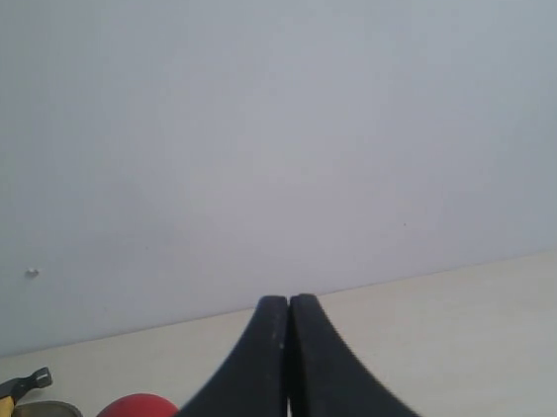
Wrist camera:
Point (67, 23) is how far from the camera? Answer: around 569 millimetres
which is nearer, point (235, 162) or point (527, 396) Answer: point (527, 396)
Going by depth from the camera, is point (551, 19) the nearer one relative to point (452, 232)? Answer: yes
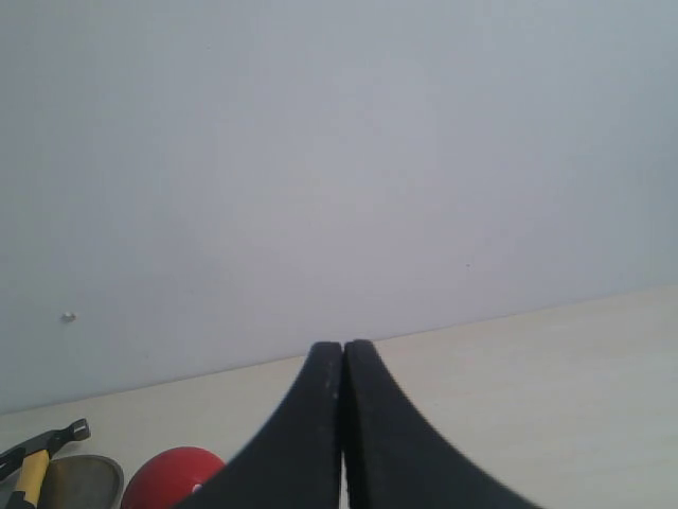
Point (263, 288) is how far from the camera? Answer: around 674 millimetres
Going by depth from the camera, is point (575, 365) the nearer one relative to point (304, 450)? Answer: no
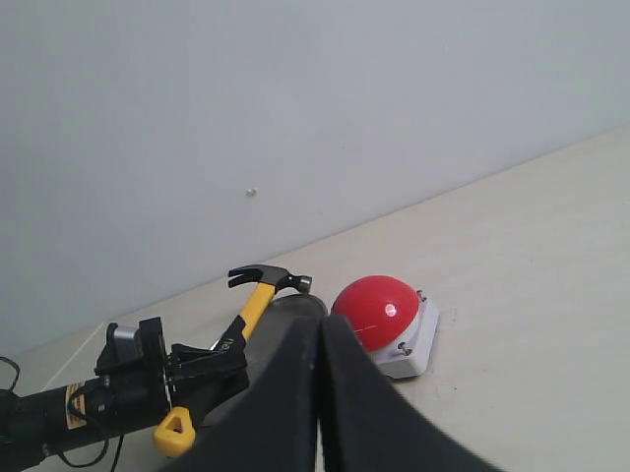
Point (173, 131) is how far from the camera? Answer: around 719 millimetres
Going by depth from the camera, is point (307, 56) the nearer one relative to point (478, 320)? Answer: no
